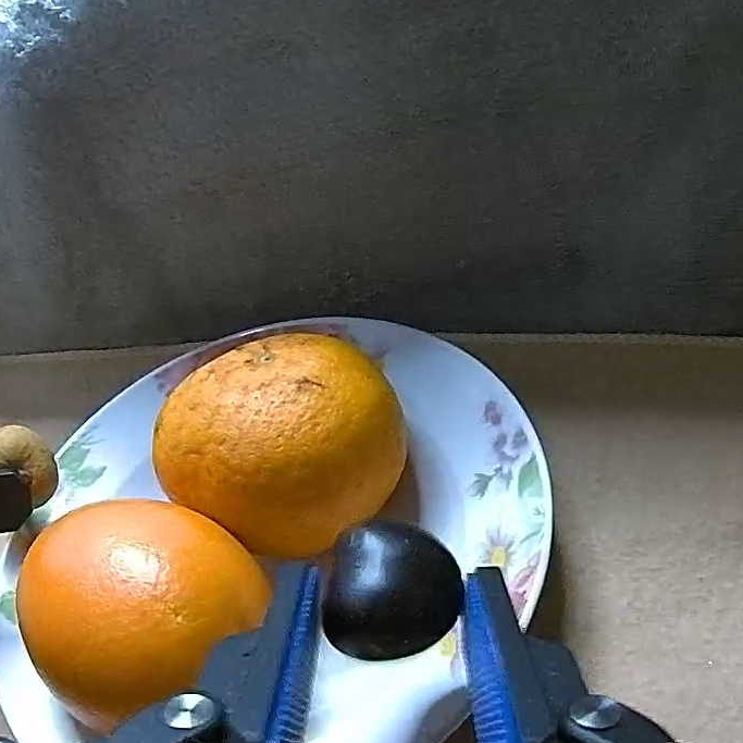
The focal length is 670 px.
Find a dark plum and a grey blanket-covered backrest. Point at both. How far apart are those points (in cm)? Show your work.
Dark plum: at (391, 587), depth ≈ 11.4 cm
Grey blanket-covered backrest: at (486, 87), depth ≈ 17.0 cm
Difference across the image ≈ 12.5 cm
Depth difference = 17.0 − 11.4 = 5.6 cm
Distance = √(difference across the image² + depth difference²) = √(12.5² + 5.6²) = 13.7 cm
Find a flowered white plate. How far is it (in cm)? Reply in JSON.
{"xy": [508, 445], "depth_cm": 18.6}
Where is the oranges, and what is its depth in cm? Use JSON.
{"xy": [138, 603], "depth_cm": 13.4}
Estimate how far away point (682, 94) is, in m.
0.153
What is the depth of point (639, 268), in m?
0.199
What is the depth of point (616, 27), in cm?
14.6
